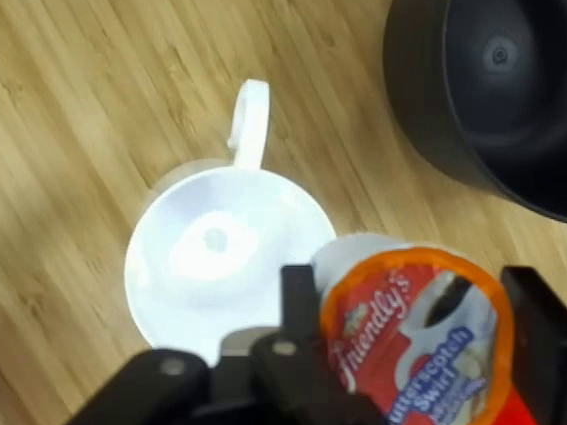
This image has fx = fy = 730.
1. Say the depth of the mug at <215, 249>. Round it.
0.24 metres
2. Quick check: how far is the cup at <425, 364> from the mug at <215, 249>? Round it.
0.10 metres
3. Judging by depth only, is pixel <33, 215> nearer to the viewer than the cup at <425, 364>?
No
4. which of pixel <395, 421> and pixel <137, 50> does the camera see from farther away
Pixel <137, 50>
